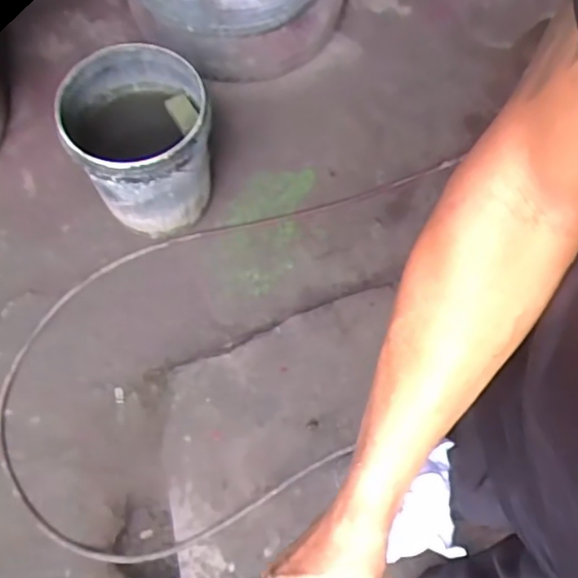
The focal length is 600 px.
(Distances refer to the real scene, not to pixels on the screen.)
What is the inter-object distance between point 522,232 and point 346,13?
1552 mm

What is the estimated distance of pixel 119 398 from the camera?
134.3cm

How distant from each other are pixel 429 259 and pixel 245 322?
3.577 ft

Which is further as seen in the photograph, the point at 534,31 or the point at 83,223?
the point at 534,31

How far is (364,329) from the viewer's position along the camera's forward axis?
1.31m

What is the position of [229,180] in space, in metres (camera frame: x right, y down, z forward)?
(-0.153, -0.279, 1.541)

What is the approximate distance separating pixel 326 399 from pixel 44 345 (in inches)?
25.78

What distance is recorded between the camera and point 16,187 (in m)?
1.49

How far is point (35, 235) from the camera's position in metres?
1.47

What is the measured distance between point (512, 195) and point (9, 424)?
128.3 centimetres

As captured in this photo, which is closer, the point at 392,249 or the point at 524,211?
the point at 524,211

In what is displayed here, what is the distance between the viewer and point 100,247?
1445 mm

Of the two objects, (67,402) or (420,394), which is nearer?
(420,394)

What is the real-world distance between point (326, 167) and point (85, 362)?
0.77 meters

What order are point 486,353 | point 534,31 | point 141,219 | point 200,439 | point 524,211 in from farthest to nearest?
1. point 534,31
2. point 141,219
3. point 200,439
4. point 486,353
5. point 524,211

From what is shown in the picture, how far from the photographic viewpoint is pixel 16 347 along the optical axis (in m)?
1.40

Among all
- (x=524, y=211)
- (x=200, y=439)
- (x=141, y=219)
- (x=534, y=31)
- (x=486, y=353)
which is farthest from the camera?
(x=534, y=31)

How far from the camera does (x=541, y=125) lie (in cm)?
27.7

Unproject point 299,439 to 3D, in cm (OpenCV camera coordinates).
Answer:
(2.1, 31.4, 124.5)

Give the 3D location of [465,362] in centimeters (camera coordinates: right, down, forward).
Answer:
(10.5, 4.3, 35.5)

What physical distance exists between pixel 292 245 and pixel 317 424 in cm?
45.9

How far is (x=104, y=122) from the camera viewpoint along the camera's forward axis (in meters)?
1.29

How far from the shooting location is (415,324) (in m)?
0.36
